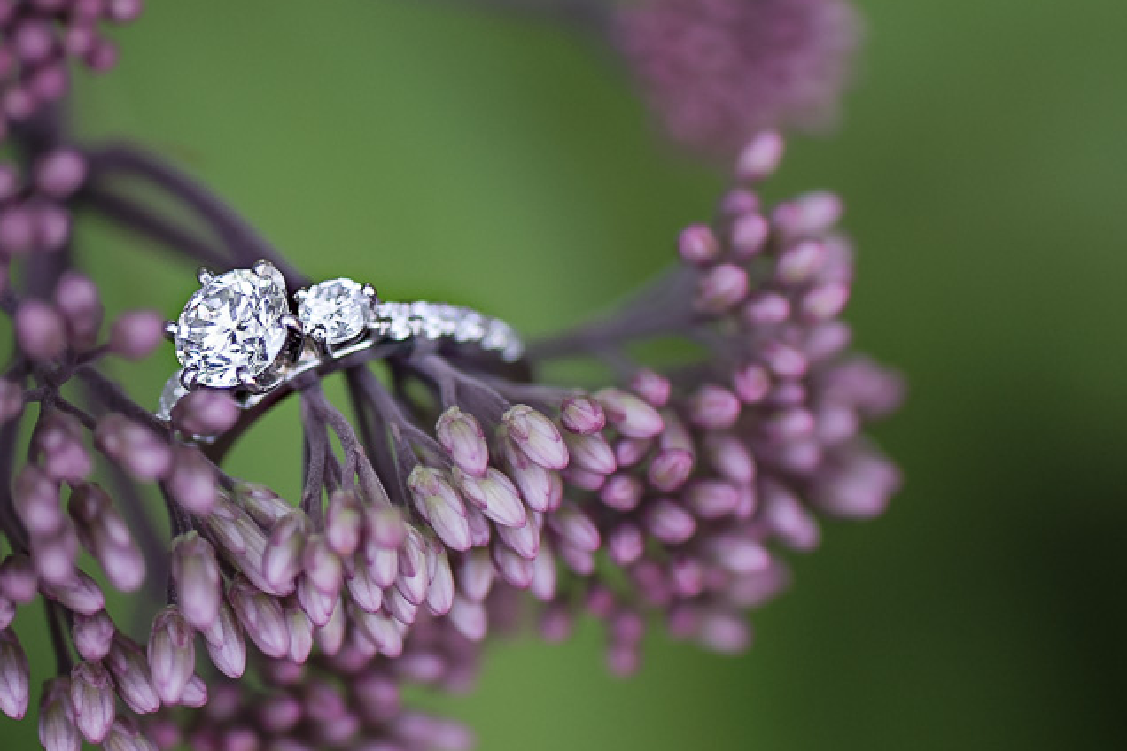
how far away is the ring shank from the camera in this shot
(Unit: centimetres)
9.1 centimetres

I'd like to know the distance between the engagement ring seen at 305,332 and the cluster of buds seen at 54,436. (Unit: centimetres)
1.3 centimetres

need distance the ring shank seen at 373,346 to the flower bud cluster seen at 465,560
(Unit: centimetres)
1.2 centimetres

